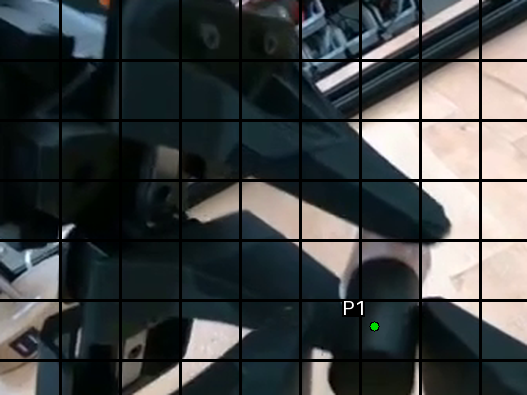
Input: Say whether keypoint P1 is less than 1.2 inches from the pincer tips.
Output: Yes.
